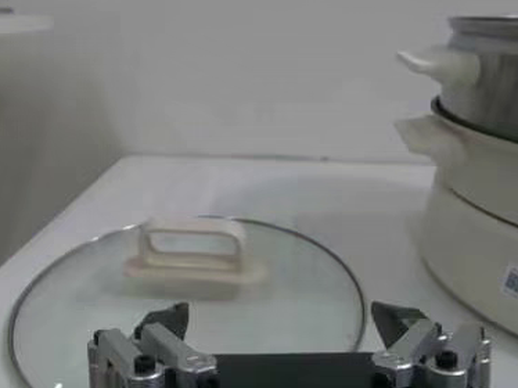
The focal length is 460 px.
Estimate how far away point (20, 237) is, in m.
0.81
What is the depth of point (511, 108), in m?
0.30
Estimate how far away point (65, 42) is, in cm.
67.7
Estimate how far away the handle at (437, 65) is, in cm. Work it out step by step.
Actual span: about 5.0 cm
Endpoints: (406, 65), (479, 65)
Apparent span = 479 - 406 = 73 px
Depth = focal length * actual span / apparent span = 460 * 5.0 / 73 = 31.5 cm
